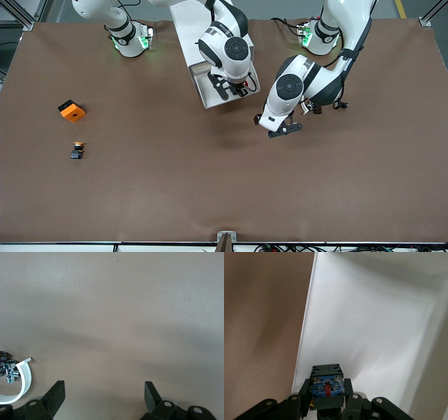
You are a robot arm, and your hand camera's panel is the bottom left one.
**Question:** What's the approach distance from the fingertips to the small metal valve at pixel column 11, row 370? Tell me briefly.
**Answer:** Around 0.166 meters to go.

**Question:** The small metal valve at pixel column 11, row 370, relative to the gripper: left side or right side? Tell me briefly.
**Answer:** Left!

